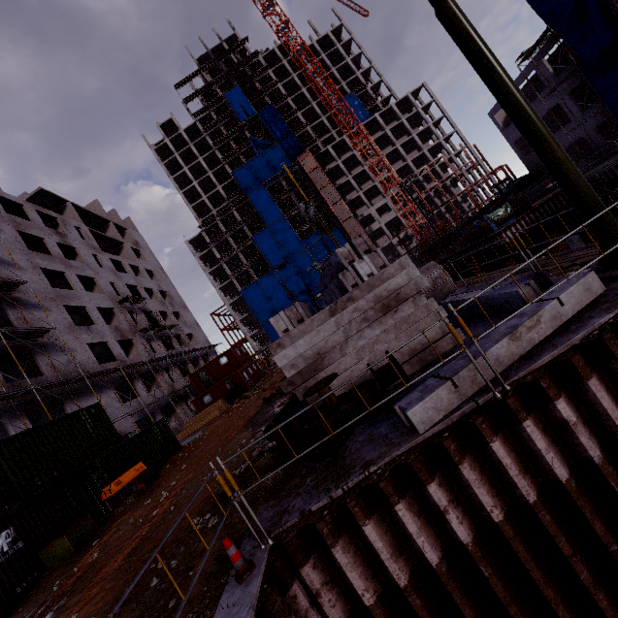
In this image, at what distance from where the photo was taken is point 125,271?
1818 inches

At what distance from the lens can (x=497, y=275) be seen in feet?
40.0

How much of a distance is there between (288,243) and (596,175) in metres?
47.1

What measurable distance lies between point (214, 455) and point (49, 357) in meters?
19.0

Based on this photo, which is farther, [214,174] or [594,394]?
[214,174]

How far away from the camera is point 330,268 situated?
8.67 m

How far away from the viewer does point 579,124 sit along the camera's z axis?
27.7m

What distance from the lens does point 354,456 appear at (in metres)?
5.18

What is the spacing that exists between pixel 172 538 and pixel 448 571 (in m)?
5.84

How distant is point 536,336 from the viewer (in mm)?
4974

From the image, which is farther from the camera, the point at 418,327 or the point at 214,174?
the point at 214,174

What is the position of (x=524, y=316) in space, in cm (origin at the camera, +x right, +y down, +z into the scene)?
(362, 13, 523)

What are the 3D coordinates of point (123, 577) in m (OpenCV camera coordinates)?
(-3.84, 5.57, 6.43)

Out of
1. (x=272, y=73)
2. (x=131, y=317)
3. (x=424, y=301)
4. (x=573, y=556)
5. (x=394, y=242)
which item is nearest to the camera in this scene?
(x=573, y=556)

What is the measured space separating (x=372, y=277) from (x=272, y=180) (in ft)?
210

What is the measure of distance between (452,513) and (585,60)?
3568 centimetres

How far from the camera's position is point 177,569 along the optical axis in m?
5.35

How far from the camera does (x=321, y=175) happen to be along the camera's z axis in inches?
2447

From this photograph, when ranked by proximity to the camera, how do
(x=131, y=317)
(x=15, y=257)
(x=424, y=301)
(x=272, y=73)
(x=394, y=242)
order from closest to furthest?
(x=424, y=301)
(x=15, y=257)
(x=131, y=317)
(x=394, y=242)
(x=272, y=73)

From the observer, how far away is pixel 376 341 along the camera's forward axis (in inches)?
290

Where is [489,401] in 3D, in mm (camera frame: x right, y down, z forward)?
(2557, 1303, 4401)

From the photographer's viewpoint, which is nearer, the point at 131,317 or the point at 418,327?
the point at 418,327

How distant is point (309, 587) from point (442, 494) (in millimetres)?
2152
